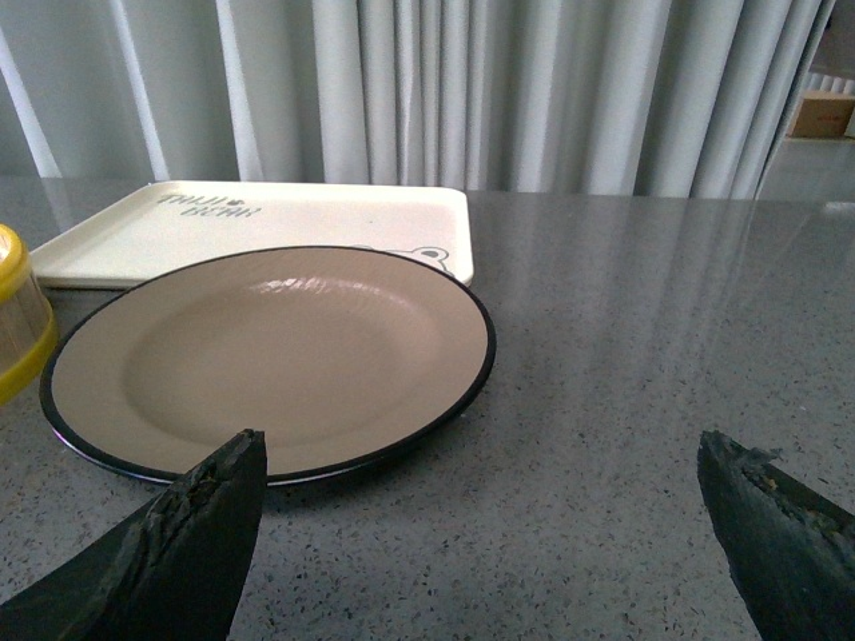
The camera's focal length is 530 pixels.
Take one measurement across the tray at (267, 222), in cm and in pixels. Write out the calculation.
Physical size ≈ 38.9 cm
Opposite edges: (59, 235), (469, 231)
Size in pixels = √((469 - 59)² + (235 - 231)²) = 410 px
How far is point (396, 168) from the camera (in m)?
0.691
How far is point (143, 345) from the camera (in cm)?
29.4
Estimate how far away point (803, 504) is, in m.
0.077
